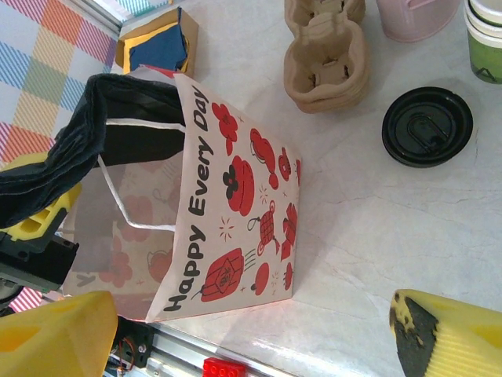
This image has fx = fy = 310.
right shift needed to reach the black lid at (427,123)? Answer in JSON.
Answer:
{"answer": true}
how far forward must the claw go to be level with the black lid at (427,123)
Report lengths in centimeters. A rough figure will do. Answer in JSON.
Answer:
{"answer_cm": 29}
